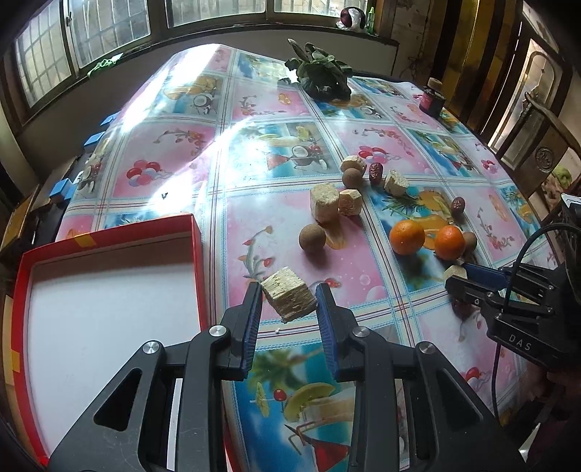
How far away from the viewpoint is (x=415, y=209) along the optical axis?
0.225 meters

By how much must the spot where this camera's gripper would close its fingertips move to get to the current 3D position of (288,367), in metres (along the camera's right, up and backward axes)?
(0.001, -0.058, -0.008)

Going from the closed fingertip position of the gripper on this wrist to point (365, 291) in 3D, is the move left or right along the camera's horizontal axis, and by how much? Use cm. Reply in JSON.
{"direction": "right", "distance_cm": 6.4}

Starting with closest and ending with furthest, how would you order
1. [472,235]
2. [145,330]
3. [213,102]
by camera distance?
1. [145,330]
2. [472,235]
3. [213,102]

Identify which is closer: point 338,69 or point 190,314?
point 190,314

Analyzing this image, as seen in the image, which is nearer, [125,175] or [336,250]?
[336,250]

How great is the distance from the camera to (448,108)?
44.0cm

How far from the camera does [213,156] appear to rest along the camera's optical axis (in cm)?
26.0

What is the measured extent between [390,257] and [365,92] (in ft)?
1.400

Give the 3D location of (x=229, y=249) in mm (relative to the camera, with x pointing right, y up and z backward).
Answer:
(-51, -11, -190)

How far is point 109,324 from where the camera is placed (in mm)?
134

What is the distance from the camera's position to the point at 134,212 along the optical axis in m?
0.209

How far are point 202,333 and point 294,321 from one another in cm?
9.6

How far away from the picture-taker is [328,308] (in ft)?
0.315

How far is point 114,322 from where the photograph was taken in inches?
5.37

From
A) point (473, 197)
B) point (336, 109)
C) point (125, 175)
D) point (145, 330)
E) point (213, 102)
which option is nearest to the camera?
point (145, 330)

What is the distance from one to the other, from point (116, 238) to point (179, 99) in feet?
0.833

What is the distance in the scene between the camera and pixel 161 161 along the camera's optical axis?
0.798 ft

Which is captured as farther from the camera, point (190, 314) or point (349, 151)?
point (349, 151)

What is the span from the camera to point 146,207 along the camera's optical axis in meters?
0.214

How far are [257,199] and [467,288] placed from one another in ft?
0.706

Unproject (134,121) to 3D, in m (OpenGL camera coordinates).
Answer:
(-0.232, 0.175, -0.245)

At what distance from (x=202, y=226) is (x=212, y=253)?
33mm

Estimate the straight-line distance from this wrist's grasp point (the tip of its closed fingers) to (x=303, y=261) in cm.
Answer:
5.9

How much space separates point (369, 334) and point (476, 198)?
1.063 feet

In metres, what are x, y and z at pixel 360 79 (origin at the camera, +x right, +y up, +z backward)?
(0.201, 0.437, -0.483)

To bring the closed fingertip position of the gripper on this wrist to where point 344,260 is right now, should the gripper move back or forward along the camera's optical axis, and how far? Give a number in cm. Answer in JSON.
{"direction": "forward", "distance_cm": 5.7}
